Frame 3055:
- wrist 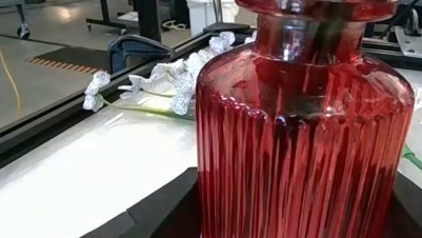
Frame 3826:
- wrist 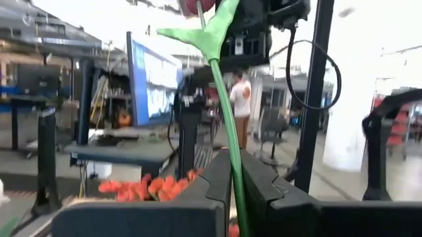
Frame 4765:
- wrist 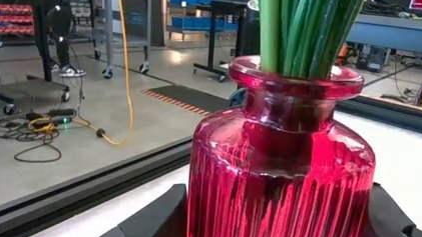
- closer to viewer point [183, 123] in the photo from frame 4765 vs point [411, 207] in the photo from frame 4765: Point [411, 207] in the photo from frame 4765
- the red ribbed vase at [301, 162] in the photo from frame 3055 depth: 68 mm
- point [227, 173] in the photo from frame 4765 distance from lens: 85 mm
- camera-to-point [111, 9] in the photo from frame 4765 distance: 3742 mm
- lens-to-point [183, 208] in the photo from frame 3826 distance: 35 mm
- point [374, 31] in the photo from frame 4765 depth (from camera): 756 mm
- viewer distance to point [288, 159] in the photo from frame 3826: 4272 mm
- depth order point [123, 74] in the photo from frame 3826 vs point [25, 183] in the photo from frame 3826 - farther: Point [25, 183] in the photo from frame 3826
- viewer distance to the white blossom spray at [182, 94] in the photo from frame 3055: 300 mm
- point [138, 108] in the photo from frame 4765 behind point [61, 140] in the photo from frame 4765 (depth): 694 mm
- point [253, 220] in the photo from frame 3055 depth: 78 mm
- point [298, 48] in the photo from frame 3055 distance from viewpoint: 70 mm
